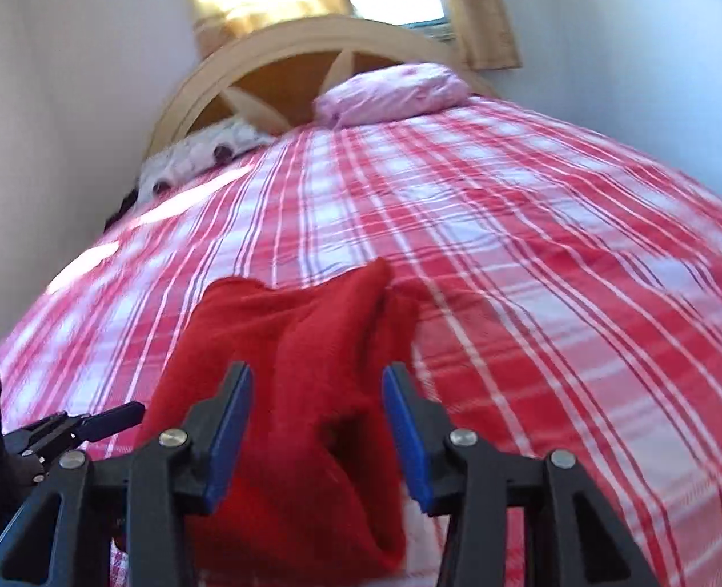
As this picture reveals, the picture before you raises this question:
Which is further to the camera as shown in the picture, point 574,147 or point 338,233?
point 574,147

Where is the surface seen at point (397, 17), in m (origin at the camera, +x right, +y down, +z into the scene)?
(0.246, -1.395, 1.376)

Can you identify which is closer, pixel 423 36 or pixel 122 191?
pixel 423 36

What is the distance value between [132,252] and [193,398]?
66.2 cm

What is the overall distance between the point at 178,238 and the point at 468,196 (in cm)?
58.0

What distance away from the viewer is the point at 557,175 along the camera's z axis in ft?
1.633

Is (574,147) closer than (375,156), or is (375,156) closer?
(574,147)

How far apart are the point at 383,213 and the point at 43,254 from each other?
1.820m

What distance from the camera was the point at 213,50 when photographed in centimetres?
129.5

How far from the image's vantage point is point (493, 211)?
437 millimetres

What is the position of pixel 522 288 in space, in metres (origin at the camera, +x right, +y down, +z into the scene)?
(0.155, -0.004, 0.308)

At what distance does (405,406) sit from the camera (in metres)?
0.091

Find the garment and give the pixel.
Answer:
[312,350]

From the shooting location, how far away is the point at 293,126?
5.082 feet

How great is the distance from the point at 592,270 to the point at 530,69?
1.786m

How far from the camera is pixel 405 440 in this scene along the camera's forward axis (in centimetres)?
8.4

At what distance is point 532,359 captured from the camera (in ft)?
0.771

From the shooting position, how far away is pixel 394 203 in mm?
530
